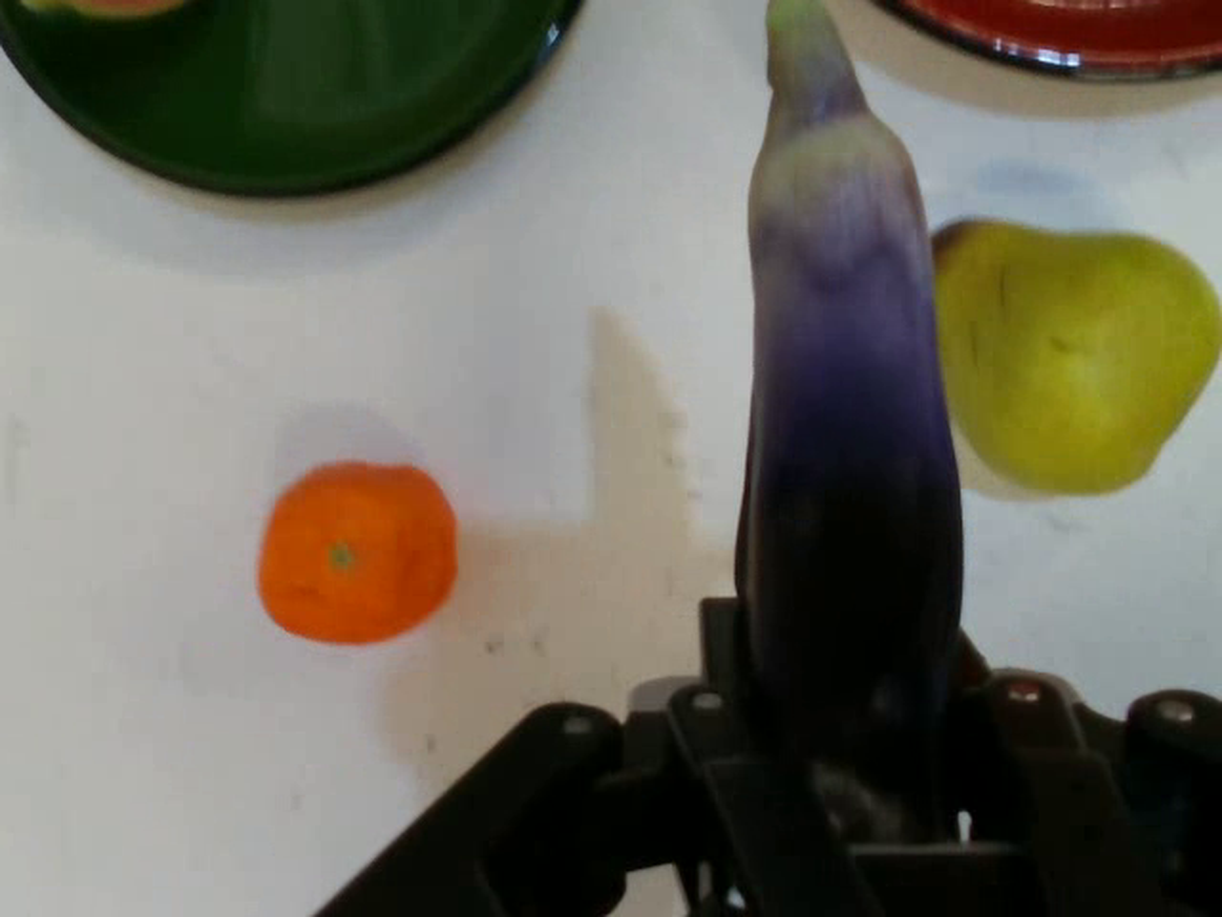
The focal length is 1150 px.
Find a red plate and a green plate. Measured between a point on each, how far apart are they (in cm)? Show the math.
Red plate: pixel (1138, 39), depth ≈ 34.8 cm
Green plate: pixel (235, 96), depth ≈ 39.7 cm
Difference in the image plane ≈ 28.5 cm
Depth difference = 39.7 - 34.8 = 4.9 cm
Distance = √(difference in the image plane² + depth difference²) = √(28.5² + 4.9²) = 28.9 cm
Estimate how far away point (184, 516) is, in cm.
41.0
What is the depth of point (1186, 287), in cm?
29.4
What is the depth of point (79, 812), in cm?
41.5
